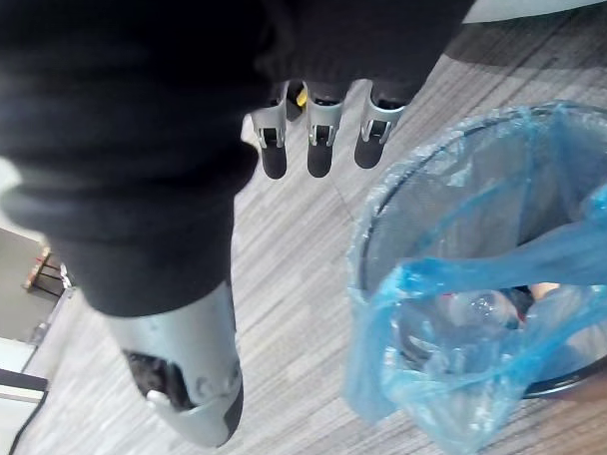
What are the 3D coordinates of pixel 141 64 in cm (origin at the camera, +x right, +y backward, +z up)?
(-3.4, -6.4, 3.4)

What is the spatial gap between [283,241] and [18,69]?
93.7 cm

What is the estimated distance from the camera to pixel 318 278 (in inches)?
30.73

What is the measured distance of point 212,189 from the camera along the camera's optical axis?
3.45 inches

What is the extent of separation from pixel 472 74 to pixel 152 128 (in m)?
0.834

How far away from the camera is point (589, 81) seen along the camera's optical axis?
0.504 m

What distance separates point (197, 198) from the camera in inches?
3.40

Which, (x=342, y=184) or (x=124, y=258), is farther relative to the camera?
(x=342, y=184)

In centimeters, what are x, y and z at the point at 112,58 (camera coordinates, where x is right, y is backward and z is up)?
(-3.8, -6.1, 3.4)

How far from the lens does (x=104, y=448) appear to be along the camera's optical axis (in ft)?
3.875

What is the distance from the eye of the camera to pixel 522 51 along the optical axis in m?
0.629

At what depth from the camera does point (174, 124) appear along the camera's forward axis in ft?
0.243

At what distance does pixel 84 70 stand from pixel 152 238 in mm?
52

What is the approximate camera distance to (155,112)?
7.0 cm

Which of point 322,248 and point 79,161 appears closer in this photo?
point 79,161

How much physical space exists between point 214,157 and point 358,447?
1.932 ft

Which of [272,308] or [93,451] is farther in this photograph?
[93,451]
